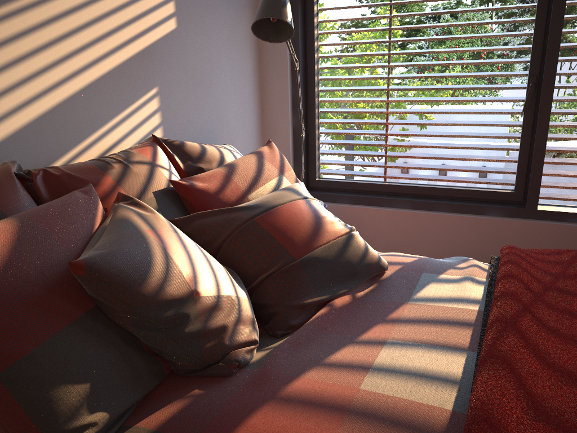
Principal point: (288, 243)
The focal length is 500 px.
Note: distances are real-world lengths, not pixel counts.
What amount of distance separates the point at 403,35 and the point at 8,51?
219 centimetres

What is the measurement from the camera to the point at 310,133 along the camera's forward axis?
340 centimetres

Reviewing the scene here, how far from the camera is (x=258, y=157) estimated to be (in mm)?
2255

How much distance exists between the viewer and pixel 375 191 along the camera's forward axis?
3.36m

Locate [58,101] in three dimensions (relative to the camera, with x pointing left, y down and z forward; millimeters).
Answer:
(864, -536, 1873)

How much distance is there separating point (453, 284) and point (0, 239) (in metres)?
1.42

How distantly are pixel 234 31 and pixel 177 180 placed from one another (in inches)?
52.5

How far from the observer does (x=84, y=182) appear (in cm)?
166

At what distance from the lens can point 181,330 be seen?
4.17ft

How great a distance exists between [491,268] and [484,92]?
1.46m

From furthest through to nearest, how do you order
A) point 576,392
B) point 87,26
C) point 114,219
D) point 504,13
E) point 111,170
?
point 504,13 → point 87,26 → point 111,170 → point 114,219 → point 576,392

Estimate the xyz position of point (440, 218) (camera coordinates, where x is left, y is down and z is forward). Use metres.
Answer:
(-0.94, -0.16, 3.08)

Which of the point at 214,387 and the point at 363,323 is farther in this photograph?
the point at 363,323

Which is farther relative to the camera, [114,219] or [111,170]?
[111,170]

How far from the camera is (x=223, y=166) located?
2.11m

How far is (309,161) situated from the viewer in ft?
11.5

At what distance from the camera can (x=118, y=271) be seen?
1.19 metres

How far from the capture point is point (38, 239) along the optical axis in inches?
48.3

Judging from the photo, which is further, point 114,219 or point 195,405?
point 114,219

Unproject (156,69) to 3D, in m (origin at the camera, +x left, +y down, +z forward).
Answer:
(0.62, -0.82, 2.34)

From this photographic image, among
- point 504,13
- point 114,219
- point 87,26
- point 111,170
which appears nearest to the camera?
point 114,219

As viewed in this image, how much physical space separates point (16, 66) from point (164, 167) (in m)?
0.60

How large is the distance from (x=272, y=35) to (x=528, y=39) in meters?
1.46
